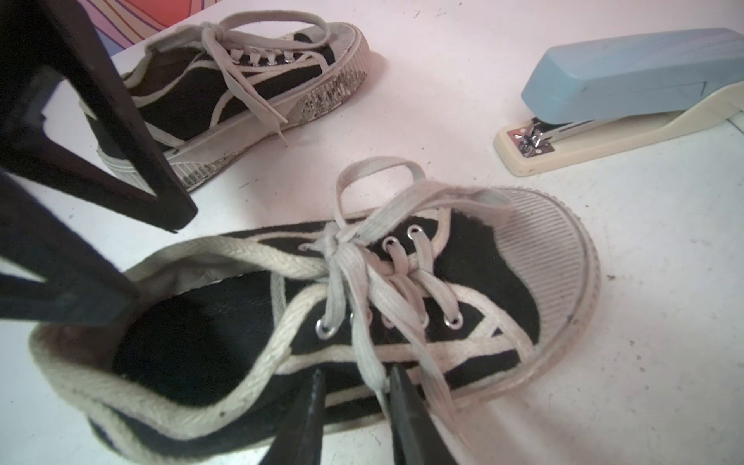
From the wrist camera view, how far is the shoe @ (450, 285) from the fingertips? 6.1 cm
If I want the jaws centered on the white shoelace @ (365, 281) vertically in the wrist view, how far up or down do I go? 3.1 cm up
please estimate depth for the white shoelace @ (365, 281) 9.4 cm
